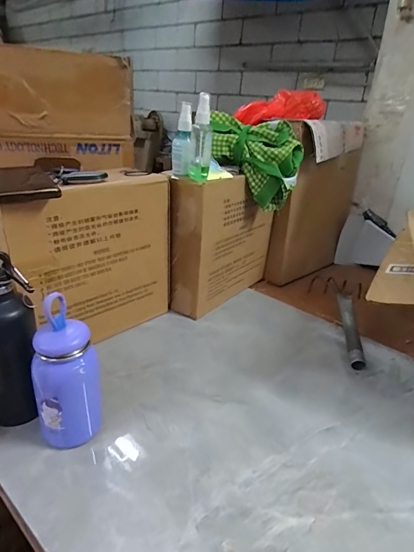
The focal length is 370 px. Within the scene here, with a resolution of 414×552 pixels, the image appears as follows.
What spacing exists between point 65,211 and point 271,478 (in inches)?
17.53

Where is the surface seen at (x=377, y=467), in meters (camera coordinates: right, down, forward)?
(0.214, 0.241, 0.457)

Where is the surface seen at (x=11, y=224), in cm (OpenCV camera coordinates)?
(-26.1, -6.9, 48.6)

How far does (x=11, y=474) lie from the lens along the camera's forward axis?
418 mm

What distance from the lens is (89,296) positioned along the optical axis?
0.611 m

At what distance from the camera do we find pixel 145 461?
1.454ft

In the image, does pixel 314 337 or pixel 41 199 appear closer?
pixel 41 199

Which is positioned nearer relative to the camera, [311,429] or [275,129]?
[311,429]

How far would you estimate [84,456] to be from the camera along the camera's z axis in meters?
0.444

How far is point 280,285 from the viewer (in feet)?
3.103

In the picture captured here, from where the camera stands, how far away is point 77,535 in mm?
365

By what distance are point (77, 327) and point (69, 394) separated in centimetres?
7.5

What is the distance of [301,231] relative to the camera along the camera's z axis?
92.2 cm

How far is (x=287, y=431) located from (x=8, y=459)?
0.352 metres

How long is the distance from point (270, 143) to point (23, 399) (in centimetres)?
60.5

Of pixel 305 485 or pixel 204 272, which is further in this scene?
pixel 204 272

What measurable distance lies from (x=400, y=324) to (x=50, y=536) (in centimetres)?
73.9

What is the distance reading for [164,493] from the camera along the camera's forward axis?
16.06 inches

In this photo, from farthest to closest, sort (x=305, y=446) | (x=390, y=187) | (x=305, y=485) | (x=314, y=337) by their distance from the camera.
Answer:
(x=390, y=187) > (x=314, y=337) > (x=305, y=446) > (x=305, y=485)

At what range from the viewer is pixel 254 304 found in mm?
820

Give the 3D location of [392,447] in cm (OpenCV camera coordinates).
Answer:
(24.8, 22.9, 48.7)

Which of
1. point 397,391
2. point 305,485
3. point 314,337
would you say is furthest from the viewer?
point 314,337

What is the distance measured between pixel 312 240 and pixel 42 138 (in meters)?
0.685
